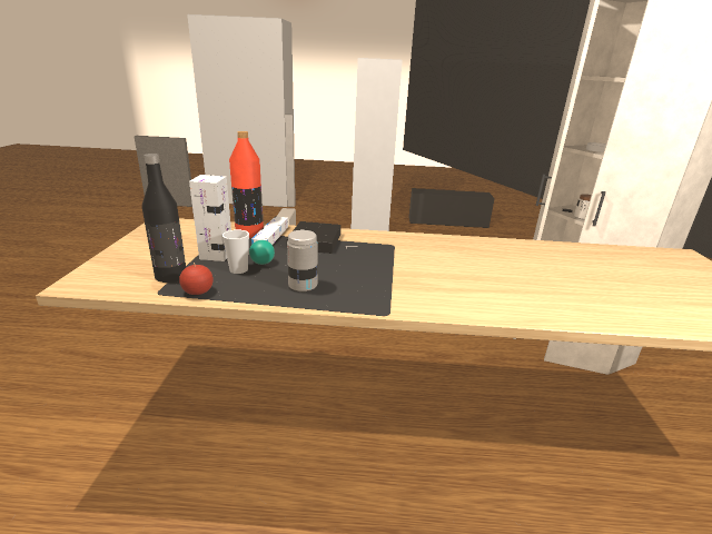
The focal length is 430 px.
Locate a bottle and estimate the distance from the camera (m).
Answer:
(161, 225), 0.983 m

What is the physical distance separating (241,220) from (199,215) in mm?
199

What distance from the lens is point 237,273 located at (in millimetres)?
1102

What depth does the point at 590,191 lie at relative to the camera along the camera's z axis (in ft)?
6.510

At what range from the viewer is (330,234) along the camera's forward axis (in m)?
1.288

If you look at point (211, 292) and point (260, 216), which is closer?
point (211, 292)

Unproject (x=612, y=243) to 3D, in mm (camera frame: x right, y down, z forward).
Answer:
(975, -91, 1620)

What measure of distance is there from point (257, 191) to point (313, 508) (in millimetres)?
944

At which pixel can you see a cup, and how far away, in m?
[237, 250], 1.069 m

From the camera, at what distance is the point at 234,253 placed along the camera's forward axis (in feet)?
3.513

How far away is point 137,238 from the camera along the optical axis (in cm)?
128.5

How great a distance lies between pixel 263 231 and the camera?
1282mm

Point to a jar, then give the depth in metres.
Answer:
(302, 260), 0.988 metres

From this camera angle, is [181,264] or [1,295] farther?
[1,295]

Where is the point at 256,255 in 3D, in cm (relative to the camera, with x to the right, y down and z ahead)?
(-26.1, -3.1, 111.9)

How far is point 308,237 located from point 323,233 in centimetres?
31.3

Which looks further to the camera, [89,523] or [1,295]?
[1,295]

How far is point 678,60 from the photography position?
4.413ft

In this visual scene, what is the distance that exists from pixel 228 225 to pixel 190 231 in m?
0.246

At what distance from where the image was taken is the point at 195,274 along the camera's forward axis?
96.1 cm

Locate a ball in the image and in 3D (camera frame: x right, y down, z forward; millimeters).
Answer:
[261,251], at (-246, -39, 1118)
